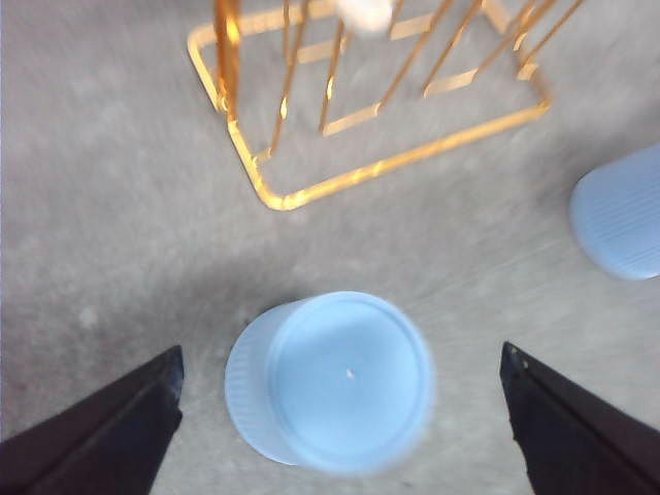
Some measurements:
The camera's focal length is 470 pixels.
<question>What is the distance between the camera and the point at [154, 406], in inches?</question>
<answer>4.2 in</answer>
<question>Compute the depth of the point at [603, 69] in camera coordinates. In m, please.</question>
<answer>0.379 m</answer>
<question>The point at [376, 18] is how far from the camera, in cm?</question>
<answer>15.8 cm</answer>
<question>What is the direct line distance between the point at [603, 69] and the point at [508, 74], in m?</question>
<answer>0.088 m</answer>
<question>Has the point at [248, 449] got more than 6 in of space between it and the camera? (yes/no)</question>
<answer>yes</answer>
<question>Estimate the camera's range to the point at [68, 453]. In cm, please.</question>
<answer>7.9 cm</answer>
